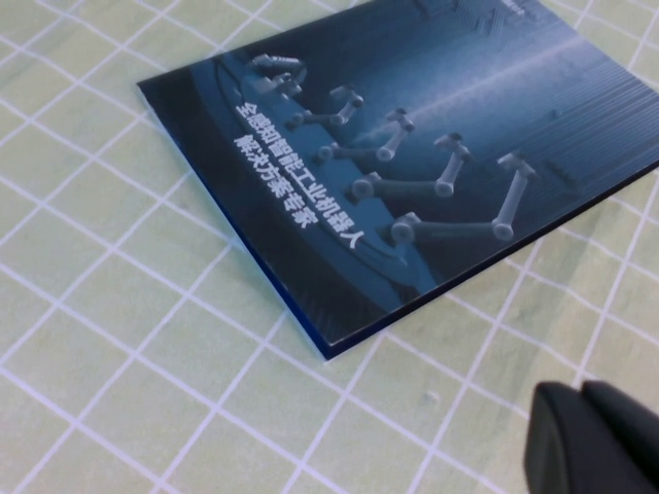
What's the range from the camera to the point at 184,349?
13 inches.
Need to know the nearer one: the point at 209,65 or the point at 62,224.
The point at 62,224.
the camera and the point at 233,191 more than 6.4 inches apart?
Yes.
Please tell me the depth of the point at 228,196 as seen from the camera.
14 inches.
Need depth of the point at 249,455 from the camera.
12 inches.
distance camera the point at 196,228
14 inches.
